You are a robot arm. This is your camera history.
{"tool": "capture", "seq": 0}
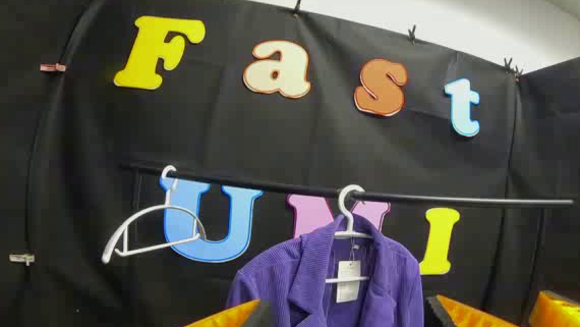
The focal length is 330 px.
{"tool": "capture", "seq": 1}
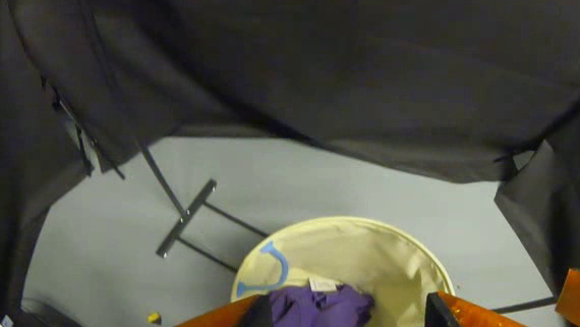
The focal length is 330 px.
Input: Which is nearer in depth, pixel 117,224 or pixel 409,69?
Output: pixel 409,69
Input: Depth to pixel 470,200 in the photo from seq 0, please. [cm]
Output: about 48.6 cm
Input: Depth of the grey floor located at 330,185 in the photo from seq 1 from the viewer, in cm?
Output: about 100.0 cm
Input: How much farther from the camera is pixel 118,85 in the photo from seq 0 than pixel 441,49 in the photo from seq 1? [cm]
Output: 35.0 cm
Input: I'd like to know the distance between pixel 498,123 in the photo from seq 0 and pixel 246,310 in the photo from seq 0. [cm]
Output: about 147.4 cm
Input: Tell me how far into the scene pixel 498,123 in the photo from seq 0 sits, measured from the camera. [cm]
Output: about 122.9 cm
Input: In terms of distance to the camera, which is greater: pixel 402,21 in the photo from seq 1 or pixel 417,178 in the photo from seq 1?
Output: pixel 417,178 in the photo from seq 1
